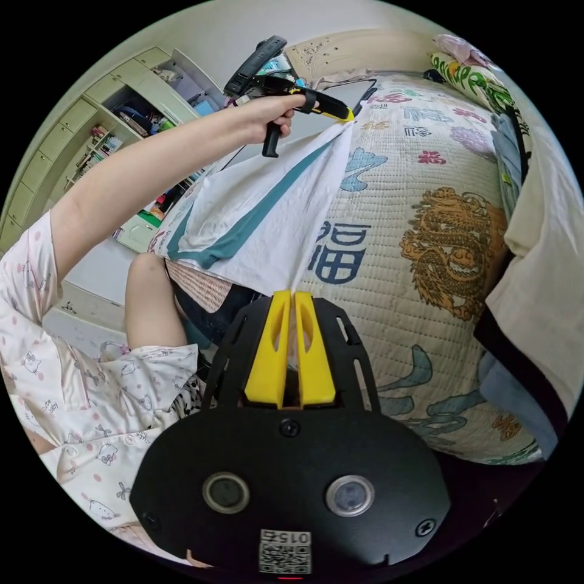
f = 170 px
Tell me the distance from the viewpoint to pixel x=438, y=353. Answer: About 16.1 cm.
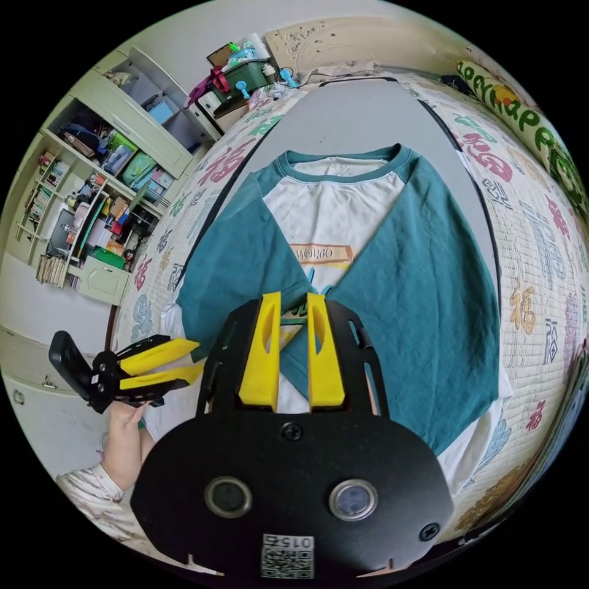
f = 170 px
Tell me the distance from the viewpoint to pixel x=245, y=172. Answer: About 47.8 cm.
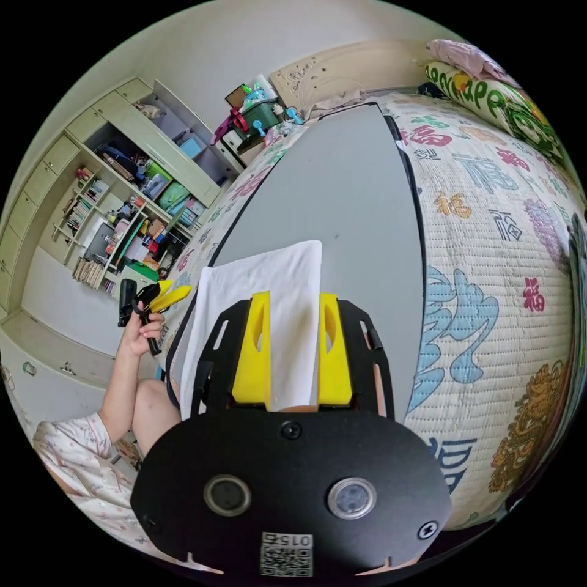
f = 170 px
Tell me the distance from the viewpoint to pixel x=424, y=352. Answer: About 21.3 cm.
